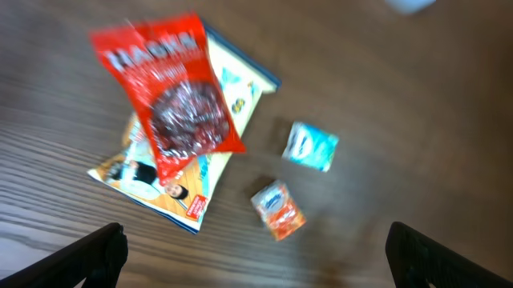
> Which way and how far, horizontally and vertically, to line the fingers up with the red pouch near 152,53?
10.3 centimetres to the left and 4.1 centimetres up.
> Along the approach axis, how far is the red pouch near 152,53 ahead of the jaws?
19.9 centimetres.
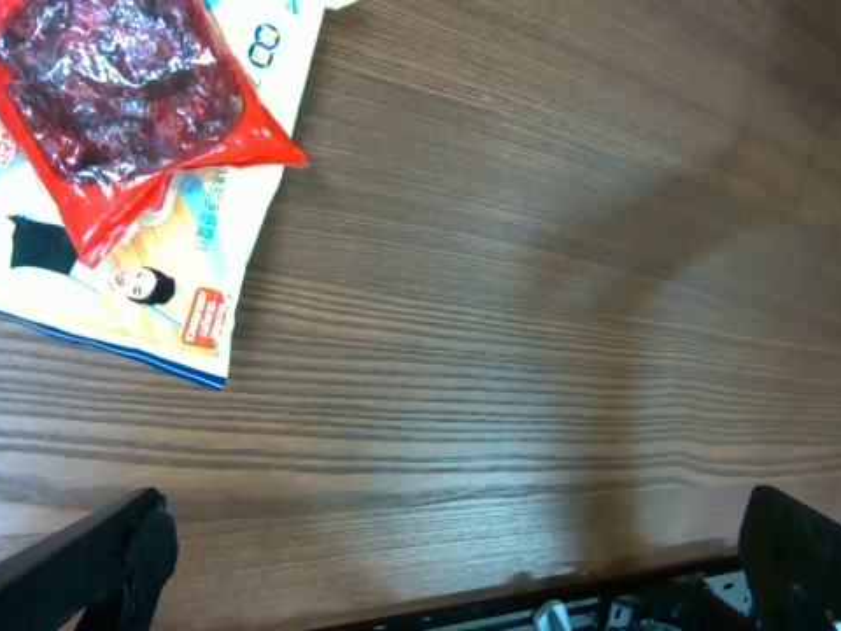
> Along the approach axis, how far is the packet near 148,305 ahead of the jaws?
15.7 centimetres.
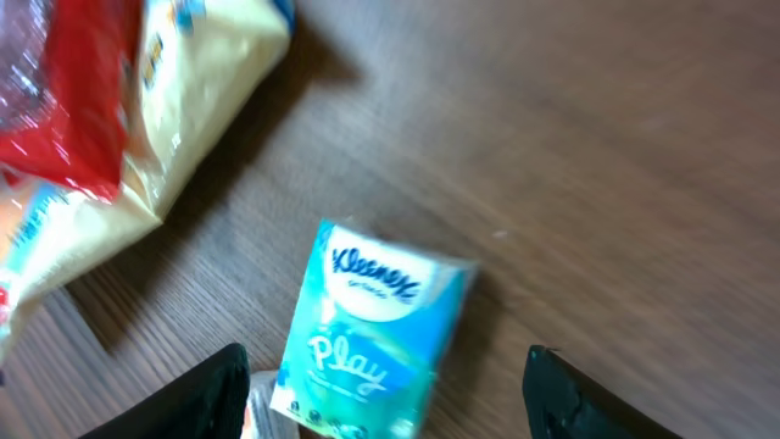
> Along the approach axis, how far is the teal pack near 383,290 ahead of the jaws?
3.0 centimetres.
